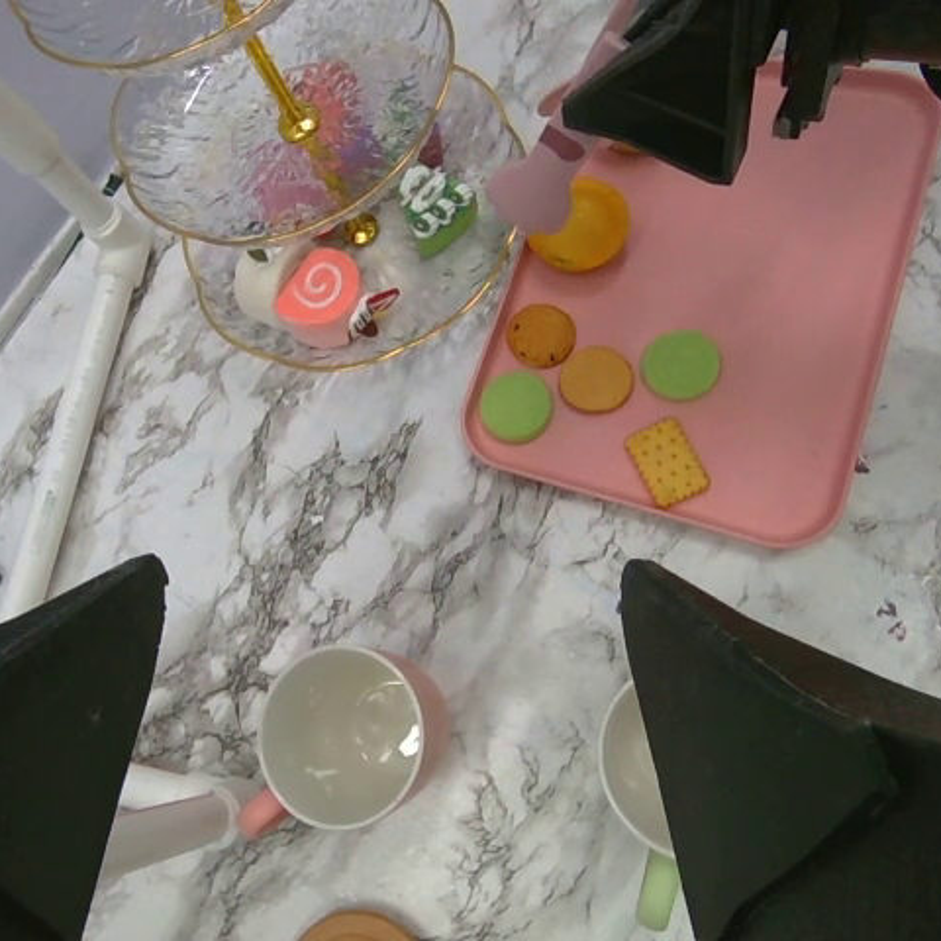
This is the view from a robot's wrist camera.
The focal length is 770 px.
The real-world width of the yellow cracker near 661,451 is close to 1.3in.
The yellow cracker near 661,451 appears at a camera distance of 17.5in.
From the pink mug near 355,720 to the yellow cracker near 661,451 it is 9.2in.
